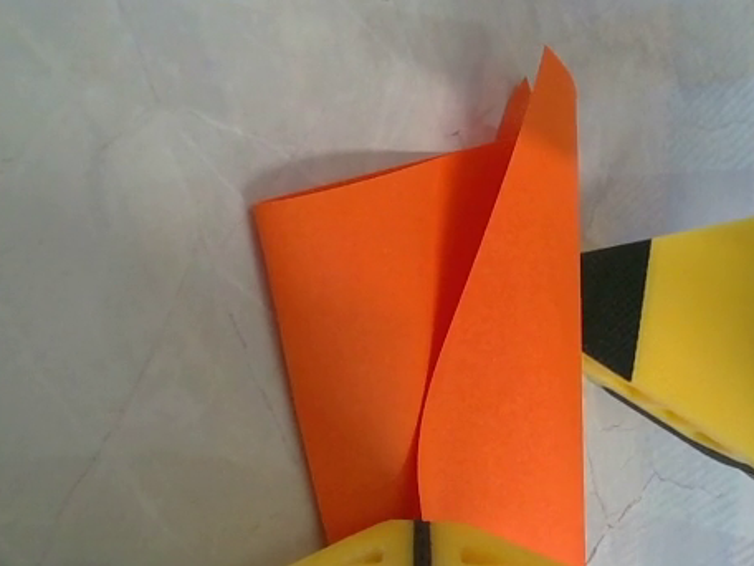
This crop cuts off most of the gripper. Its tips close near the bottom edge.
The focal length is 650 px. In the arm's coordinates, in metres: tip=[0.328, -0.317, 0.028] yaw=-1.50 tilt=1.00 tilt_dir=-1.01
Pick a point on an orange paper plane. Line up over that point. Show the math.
Orange paper plane: at (445, 363)
Going straight down, the gripper lands at: (379, 545)
Offset right in the image ≈ 0.008 m
Offset up in the image ≈ 0.027 m
Image right, in the arm's axes = (cos(yaw), sin(yaw)) = (cos(-1.50), sin(-1.50)) = (0.071, -0.997)
Image up, in the arm's axes = (-sin(yaw), cos(yaw)) = (0.997, 0.071)
Move = offset right × image right + offset up × image up = 0.008 × (0.071, -0.997) + 0.027 × (0.997, 0.071) = (0.027, -0.006) m
Target = tip + move = (0.328, -0.317) + (0.027, -0.006) = (0.355, -0.323) m
Length of the move = √(0.027² + (-0.006)²) = 0.028 m
Lined up to begin with (within 0.02 m)? 0.028 ≥ 0.02, so no
